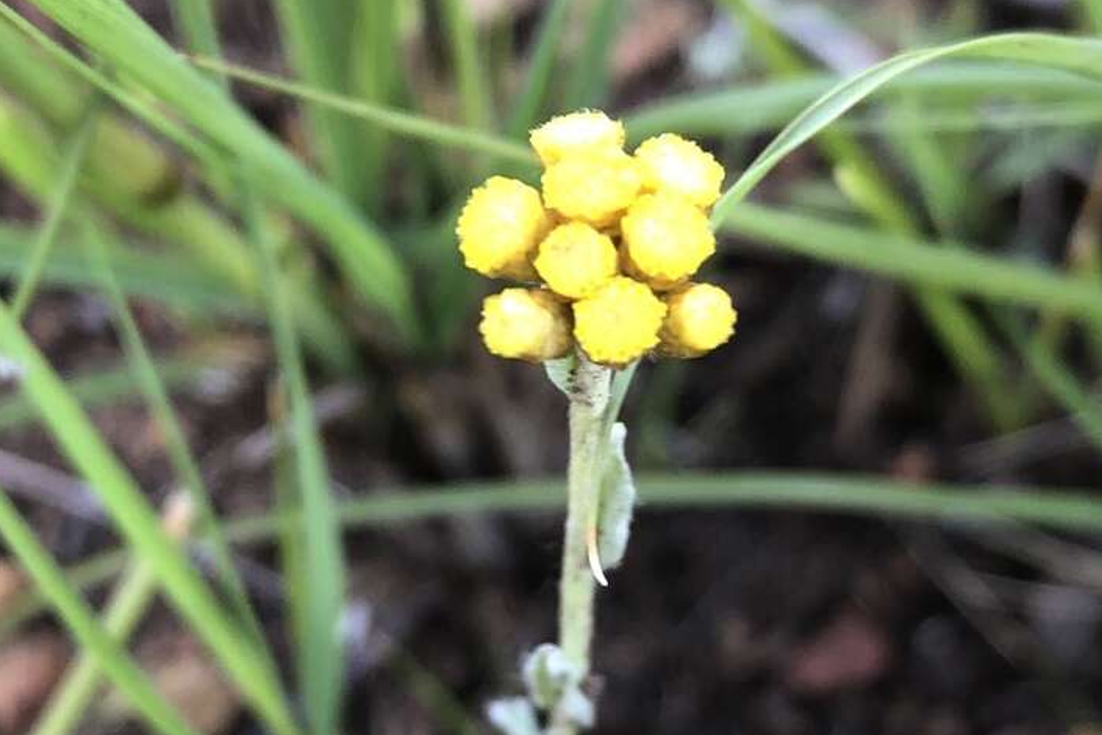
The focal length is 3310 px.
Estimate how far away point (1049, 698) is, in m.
0.439
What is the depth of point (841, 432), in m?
0.456
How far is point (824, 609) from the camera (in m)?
0.447
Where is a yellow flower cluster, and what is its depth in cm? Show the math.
Pixel: (599, 247)
Edges: (458, 241), (712, 250)
Size in the image = sqrt((712 - 458)^2 + (250 - 241)^2) = 254 px
True size: about 2.2 cm
Distance from the camera = focal length * true size / size in the image = 3310 * 2.2 / 254 = 28.7 cm
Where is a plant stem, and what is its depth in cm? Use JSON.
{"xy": [574, 580], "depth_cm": 31.6}
